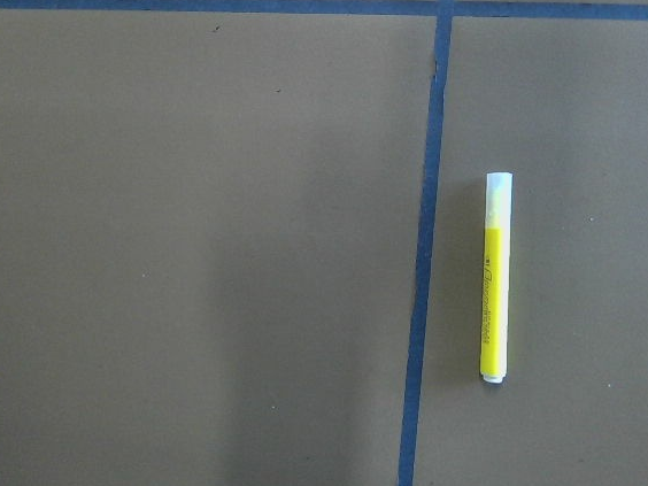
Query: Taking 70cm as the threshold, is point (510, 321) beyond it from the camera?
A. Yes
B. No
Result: B
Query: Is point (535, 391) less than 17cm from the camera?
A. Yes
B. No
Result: B
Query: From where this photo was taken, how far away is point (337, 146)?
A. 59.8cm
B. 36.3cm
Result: B
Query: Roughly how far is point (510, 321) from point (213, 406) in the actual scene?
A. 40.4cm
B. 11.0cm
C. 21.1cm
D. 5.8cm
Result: C
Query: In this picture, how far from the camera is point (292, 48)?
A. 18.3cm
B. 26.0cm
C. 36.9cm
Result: C
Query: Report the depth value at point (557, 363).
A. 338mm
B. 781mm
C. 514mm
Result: A
